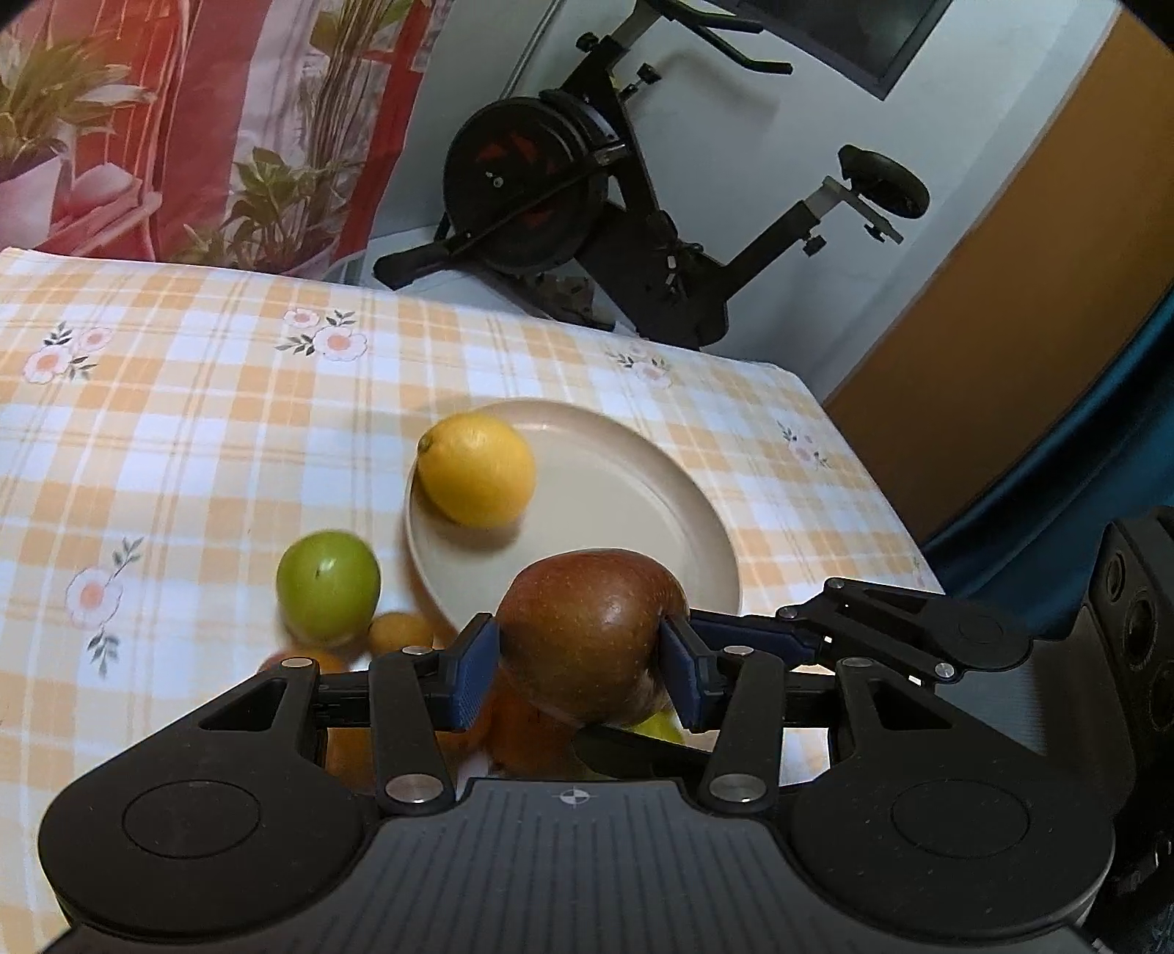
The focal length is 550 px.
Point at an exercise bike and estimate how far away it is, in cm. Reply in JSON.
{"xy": [588, 184], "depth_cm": 110.4}
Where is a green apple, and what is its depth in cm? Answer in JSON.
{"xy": [329, 588], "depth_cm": 19.6}
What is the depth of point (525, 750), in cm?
20.0
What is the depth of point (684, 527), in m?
0.348
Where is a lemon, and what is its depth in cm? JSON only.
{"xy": [478, 470], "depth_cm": 25.3}
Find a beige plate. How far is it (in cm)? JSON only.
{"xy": [646, 514], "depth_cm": 34.8}
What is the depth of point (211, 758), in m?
0.057
